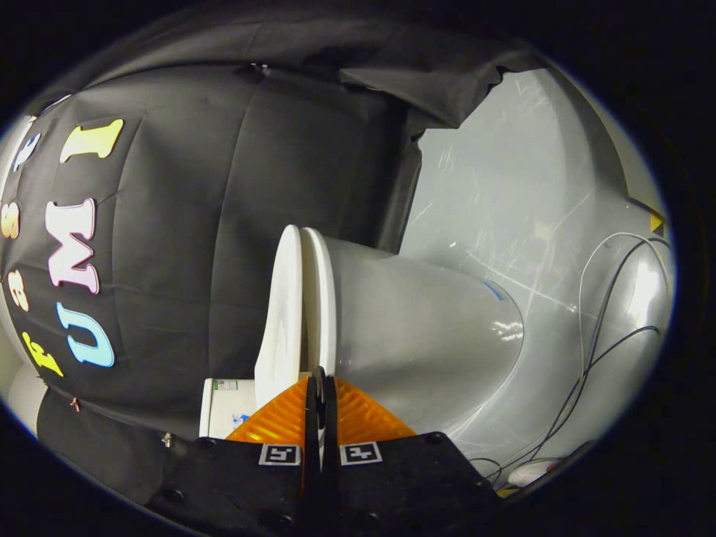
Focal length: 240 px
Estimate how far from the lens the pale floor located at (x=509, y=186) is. The depth is 0.384 m.
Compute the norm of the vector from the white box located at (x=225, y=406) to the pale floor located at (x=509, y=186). Roughly 0.711 m in a straight line.
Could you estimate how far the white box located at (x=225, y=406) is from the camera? It's about 0.327 m away.
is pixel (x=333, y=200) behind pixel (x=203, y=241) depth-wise yep
